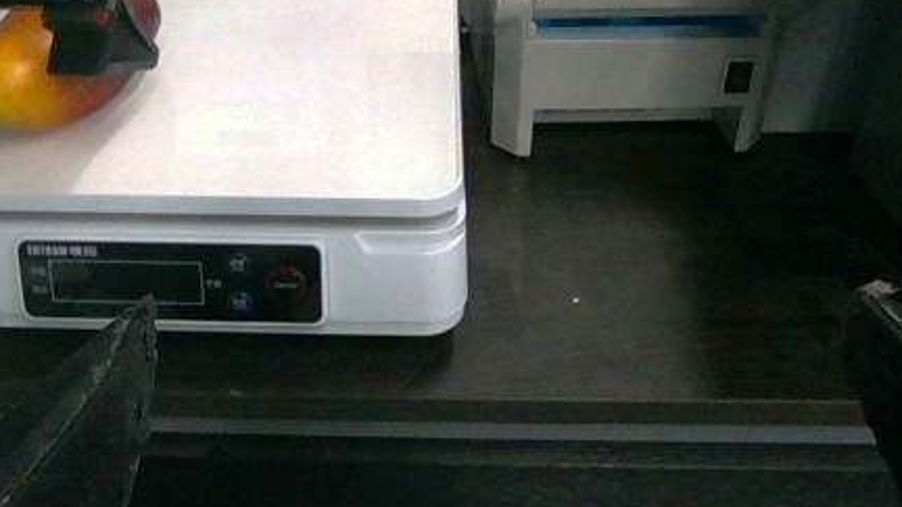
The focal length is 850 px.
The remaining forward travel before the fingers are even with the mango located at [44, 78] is 0.256 m.
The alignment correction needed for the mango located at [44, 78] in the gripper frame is 0.177 m left and 0.093 m down.
